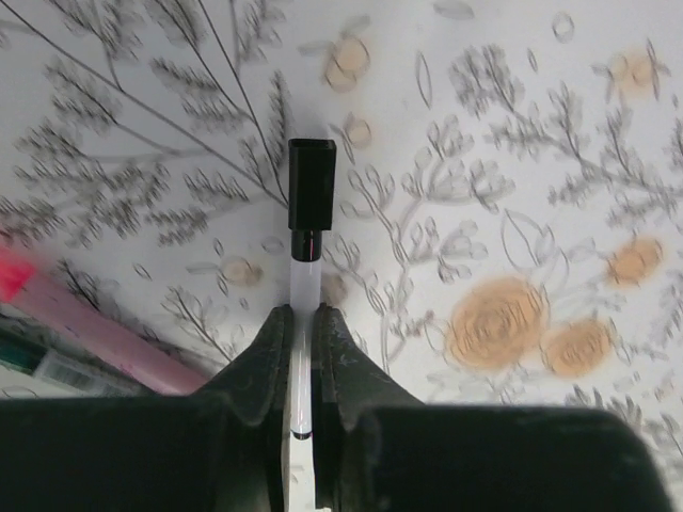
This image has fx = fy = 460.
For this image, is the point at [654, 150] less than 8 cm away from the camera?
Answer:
no
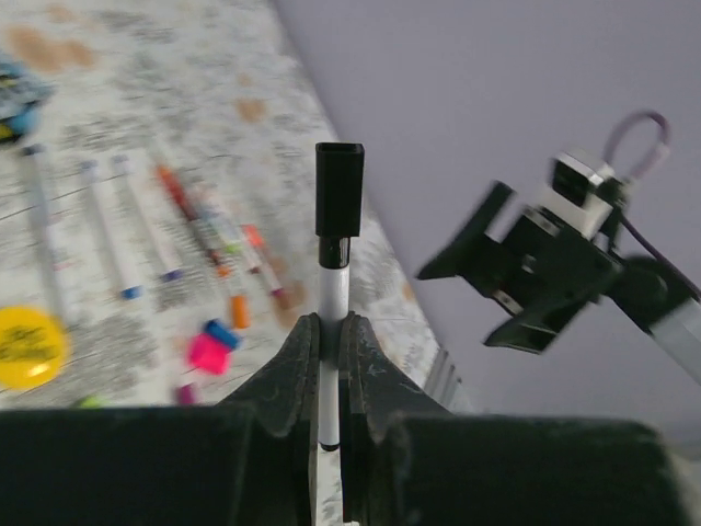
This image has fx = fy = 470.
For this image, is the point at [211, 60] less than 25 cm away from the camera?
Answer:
no
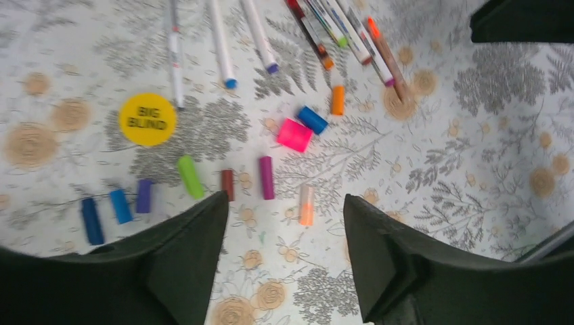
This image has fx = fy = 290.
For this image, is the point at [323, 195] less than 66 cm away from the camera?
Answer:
yes
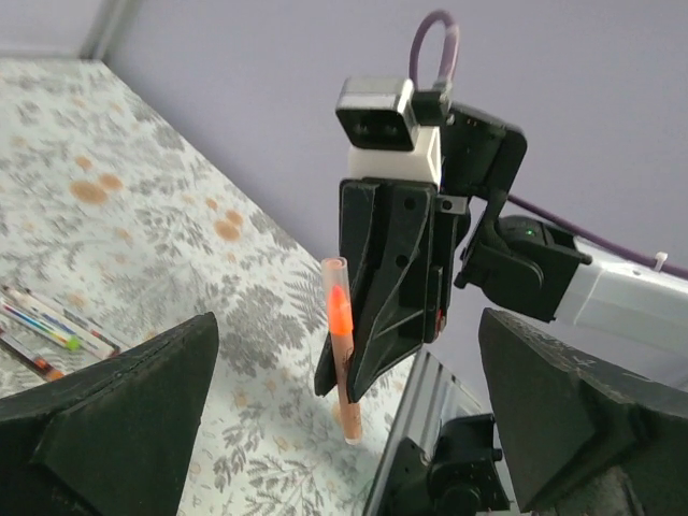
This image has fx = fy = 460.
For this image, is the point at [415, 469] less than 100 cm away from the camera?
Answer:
yes
